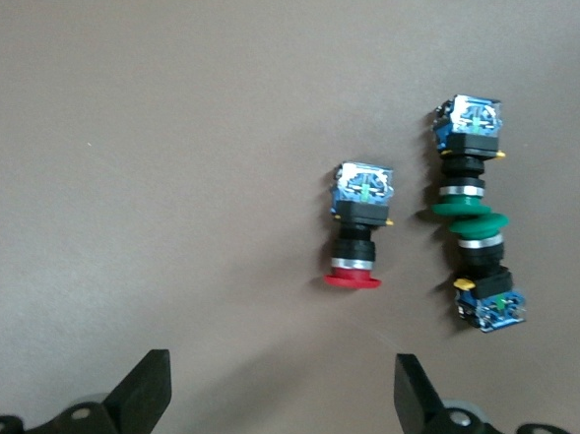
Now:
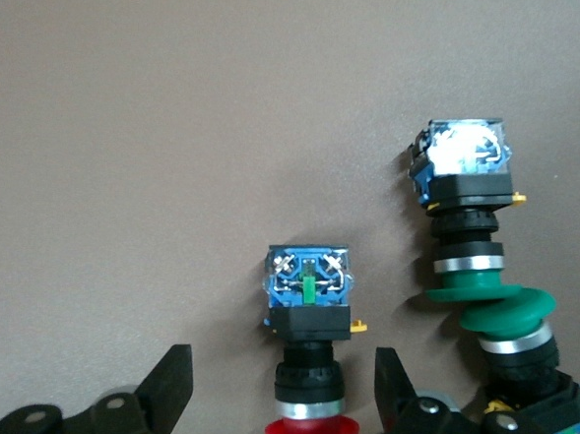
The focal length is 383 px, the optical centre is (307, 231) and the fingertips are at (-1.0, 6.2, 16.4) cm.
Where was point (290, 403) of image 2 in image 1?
[344, 258]
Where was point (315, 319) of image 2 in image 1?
[367, 210]
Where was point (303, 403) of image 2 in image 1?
[352, 259]
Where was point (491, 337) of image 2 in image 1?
[466, 238]
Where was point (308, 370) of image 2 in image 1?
[358, 240]
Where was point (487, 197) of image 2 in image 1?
[482, 150]
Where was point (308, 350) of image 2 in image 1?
[358, 230]
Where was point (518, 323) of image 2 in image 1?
[484, 229]
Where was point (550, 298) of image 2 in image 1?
[506, 218]
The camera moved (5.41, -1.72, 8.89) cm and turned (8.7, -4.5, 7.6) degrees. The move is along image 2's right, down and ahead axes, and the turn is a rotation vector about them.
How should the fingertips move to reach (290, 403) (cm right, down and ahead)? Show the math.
Same point in image 1: (344, 258)
Lens distortion: small
With the camera's turn undone = (344, 258) rotated by (-8.7, 4.5, -7.6) degrees = (383, 311)
Disparity in x = 383 - 290 = 93 px
Pixels from centre = 383 - 307 = 76 px
Depth = (focal length * move right - pixels from centre * move ahead) / disparity = (383 * 5.41 - 76 * 8.89) / 93 = (2072.03 - 675.64) / 93 = 1396.39 / 93 = 15.0 cm
Right of the camera = (x - centre x) * depth / focal length = (290 - 307) * 15.0 / 383 = -0.7 cm
Down from the camera = (y - centre y) * depth / focal length = (403 - 231) * 15.0 / 383 = 6.7 cm
Offset = (right, down, depth) - fingertips = (-0.7, 6.7, 15.0) - (-1.0, 6.2, 16.4) = (0.3, 0.5, -1.4) cm
Is that point where the fingertips would close? yes
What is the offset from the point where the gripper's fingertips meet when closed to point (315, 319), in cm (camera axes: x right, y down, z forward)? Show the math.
Same point in image 1: (367, 210)
Lens distortion: small
With the camera's turn undone = (367, 210) rotated by (-8.7, 4.5, -7.6) degrees = (399, 258)
Disparity in x = 399 - 315 = 84 px
Pixels from centre = 399 - 307 = 92 px
Depth = (focal length * move right - pixels from centre * move ahead) / disparity = (383 * 5.41 - 92 * 8.89) / 84 = (2072.03 - 817.88) / 84 = 1254.15 / 84 = 14.9 cm
Right of the camera = (x - centre x) * depth / focal length = (315 - 307) * 14.9 / 383 = 0.3 cm
Down from the camera = (y - centre y) * depth / focal length = (319 - 231) * 14.9 / 383 = 3.4 cm
Offset = (right, down, depth) - fingertips = (0.3, 3.4, 14.9) - (-1.0, 6.2, 16.4) = (1.3, -2.8, -1.5) cm
Is that point where the fingertips would close? no
